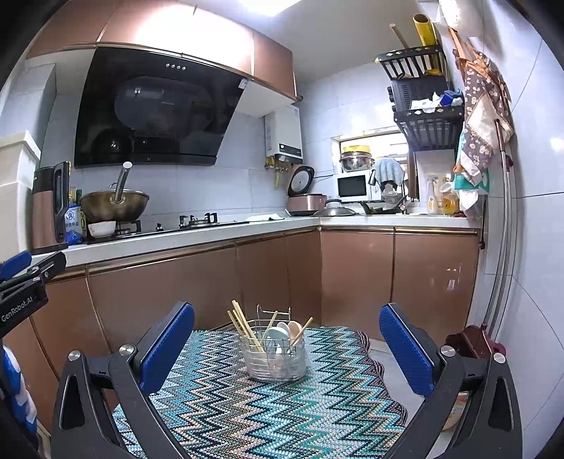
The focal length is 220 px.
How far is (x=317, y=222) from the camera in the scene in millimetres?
1250

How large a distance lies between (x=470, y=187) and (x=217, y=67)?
127.1 centimetres

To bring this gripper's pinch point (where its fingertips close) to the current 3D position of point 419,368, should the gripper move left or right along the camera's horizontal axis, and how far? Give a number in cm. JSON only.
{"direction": "right", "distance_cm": 5.5}

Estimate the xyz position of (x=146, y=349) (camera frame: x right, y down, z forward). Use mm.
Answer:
(-60, 46, 70)

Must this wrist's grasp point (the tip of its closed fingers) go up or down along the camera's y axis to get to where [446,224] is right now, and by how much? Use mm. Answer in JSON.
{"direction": "up", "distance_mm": 112}

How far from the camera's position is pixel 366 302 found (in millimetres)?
1138

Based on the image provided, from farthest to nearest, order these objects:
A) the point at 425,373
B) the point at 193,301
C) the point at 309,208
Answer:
the point at 309,208
the point at 193,301
the point at 425,373

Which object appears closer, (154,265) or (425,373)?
(425,373)

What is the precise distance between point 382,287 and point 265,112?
150.1 centimetres

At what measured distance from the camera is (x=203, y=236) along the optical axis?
716 mm

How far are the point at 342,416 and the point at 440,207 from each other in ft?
4.600

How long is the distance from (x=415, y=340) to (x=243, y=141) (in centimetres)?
168.1

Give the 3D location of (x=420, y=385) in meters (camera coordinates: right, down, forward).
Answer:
(0.057, 0.062, 0.064)

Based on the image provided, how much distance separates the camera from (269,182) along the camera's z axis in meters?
1.724

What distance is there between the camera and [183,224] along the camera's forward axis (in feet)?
3.100

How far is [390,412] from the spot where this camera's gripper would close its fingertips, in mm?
390

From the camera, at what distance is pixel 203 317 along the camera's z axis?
0.727 m

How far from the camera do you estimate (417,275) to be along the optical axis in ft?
3.065

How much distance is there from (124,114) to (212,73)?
0.489m

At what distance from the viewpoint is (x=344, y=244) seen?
3.900 feet

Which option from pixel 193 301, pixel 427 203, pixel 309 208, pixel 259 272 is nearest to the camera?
pixel 193 301

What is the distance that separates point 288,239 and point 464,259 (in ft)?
2.903

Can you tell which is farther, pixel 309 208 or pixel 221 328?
pixel 309 208

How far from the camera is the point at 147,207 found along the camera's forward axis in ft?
3.369

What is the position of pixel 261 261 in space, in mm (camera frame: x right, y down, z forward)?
(-112, 92, 942)

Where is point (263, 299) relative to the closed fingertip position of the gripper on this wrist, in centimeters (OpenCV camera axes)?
(-10.8, 22.9, 82.8)

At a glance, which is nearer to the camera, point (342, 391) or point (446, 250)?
point (342, 391)
